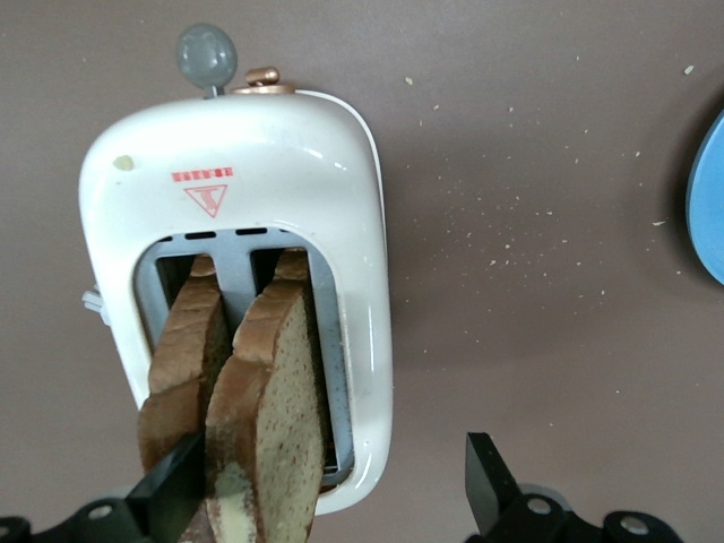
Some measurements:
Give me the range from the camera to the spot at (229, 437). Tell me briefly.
13.9 centimeters.
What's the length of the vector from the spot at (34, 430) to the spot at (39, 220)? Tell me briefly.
approx 21.8 centimeters
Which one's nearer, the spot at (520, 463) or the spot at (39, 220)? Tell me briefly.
The spot at (39, 220) is in front.
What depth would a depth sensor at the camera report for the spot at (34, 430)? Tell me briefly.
Roughly 42.1 centimeters from the viewpoint.
